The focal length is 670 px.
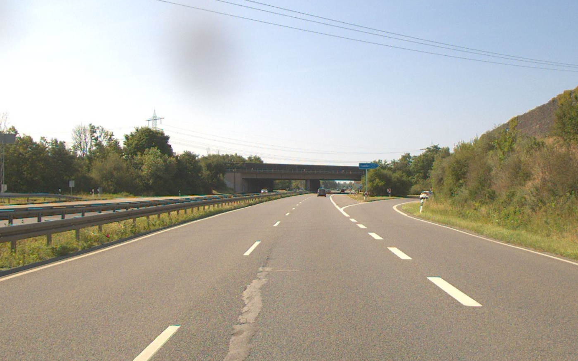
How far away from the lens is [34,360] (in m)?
6.02

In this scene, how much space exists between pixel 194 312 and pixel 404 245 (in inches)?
463

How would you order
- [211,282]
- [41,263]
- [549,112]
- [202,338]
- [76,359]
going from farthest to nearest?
[549,112] → [41,263] → [211,282] → [202,338] → [76,359]

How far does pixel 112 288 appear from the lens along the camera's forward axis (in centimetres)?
1028

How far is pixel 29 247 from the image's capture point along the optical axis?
15.7 m

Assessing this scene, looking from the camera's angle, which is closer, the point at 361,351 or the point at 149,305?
the point at 361,351

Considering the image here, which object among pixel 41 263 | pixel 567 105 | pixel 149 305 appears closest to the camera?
pixel 149 305

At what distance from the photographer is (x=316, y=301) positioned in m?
9.13

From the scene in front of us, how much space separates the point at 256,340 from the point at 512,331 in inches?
113

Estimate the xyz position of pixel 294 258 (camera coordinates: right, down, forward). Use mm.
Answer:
(125, 1670, 14894)

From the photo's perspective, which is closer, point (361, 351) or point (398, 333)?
point (361, 351)

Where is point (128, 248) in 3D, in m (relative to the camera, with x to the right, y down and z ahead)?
(-4.09, 1.65, 17.20)

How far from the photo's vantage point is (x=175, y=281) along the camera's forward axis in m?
11.1

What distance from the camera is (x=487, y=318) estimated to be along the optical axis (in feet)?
26.7

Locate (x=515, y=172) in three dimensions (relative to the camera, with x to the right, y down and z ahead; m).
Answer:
(12.79, -0.44, 37.06)

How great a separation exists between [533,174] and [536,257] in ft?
67.2

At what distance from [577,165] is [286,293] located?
20560 millimetres

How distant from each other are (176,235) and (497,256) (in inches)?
402

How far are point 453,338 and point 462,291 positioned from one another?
3.43 m

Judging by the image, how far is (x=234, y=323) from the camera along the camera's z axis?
765cm

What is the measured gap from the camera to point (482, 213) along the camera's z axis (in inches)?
1422

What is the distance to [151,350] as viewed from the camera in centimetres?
629

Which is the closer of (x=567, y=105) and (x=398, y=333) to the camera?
(x=398, y=333)
